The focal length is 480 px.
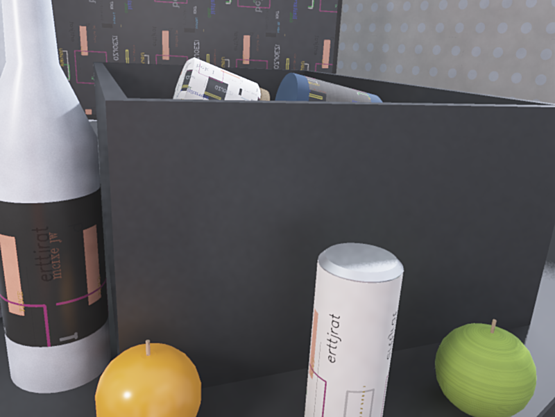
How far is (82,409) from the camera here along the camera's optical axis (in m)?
0.35

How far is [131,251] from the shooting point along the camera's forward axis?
32.5 cm

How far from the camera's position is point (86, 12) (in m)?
0.96

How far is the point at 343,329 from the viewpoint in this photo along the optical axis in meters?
0.29

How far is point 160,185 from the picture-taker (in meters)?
0.32

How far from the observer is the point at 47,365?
14.10 inches

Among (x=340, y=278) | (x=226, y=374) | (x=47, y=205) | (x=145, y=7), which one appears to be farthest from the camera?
(x=145, y=7)

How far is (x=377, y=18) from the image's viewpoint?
1.32m

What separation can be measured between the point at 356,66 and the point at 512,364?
1.18 metres

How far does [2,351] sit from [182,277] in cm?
19.2

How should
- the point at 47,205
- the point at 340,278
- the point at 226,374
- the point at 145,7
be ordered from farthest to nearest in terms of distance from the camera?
the point at 145,7, the point at 226,374, the point at 47,205, the point at 340,278

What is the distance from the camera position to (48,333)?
1.148ft

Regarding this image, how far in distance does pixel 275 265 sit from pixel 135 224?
109 millimetres

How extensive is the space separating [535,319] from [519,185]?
0.17 meters

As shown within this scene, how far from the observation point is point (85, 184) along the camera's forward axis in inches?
13.36

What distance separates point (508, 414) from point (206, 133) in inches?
11.29

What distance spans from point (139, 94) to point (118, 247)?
59.2cm

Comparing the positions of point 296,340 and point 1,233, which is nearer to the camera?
point 1,233

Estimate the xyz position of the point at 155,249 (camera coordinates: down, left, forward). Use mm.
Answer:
(28, 83, 331)

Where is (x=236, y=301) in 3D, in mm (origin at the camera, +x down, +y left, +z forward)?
(71, 31, 366)

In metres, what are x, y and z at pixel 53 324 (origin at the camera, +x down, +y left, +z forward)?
(0.084, 0.161, 0.349)

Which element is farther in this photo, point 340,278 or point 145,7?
point 145,7
